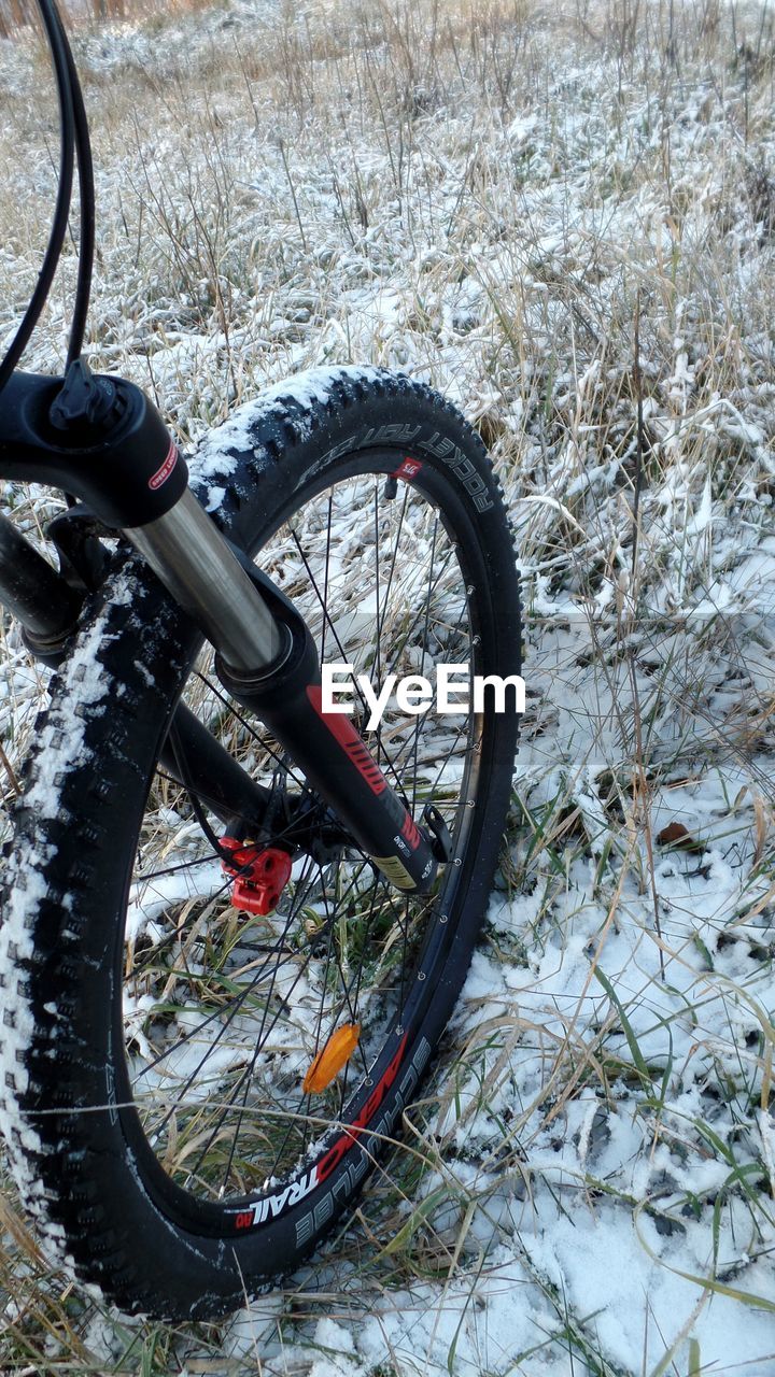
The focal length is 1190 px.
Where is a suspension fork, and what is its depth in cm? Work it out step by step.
Pixel: (284, 684)
Edge pixels: (166, 514), (427, 889)
Size in the image = √((427 − 166)² + (889 − 514)²) = 457 px
Real size ≈ 36.0 cm
Distance from the camera = focal length × real size / size in the image = 1190 × 36.0 / 457 = 93.7 cm
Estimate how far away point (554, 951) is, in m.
1.328
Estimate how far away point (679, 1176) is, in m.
1.101
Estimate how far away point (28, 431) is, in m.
0.743
